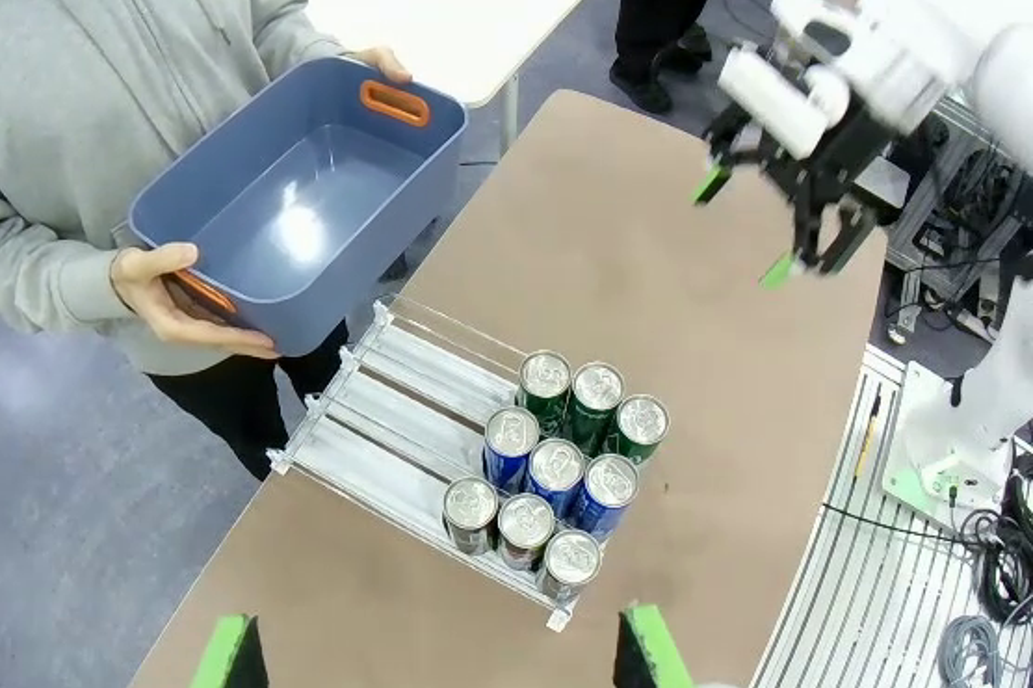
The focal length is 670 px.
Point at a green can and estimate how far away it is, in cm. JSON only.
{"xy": [543, 389], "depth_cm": 63.7}
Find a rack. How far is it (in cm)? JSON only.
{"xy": [394, 428], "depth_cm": 77.8}
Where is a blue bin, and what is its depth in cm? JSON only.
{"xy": [316, 185], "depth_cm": 64.8}
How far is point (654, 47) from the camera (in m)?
2.008
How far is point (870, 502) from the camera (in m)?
0.839
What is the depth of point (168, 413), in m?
1.820
